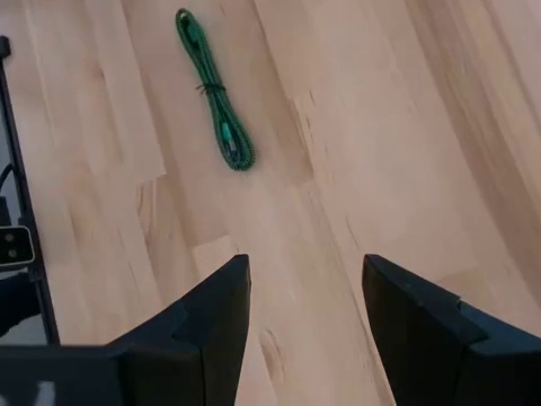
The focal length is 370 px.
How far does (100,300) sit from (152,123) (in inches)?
7.59

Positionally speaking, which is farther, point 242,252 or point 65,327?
point 65,327

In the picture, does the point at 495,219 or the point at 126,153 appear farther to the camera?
the point at 126,153

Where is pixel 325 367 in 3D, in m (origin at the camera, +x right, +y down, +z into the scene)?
(0.044, 0.132, 0.295)

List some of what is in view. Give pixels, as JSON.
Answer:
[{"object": "green cable", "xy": [214, 107]}]

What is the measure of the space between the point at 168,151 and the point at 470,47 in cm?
27.4

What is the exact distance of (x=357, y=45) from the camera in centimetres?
30.0

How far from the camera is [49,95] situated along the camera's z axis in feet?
1.439

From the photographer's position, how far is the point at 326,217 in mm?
302

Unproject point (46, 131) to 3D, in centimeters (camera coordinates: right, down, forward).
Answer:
(-26.3, -8.4, 43.6)

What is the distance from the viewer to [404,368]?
0.264 feet

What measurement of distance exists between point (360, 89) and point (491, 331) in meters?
0.263

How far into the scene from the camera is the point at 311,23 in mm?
316

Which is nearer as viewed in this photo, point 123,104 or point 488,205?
point 488,205

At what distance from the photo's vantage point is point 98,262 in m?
0.394

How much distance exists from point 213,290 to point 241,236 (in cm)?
25.0

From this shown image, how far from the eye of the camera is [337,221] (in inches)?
11.71

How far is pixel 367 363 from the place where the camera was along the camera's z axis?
0.925 ft
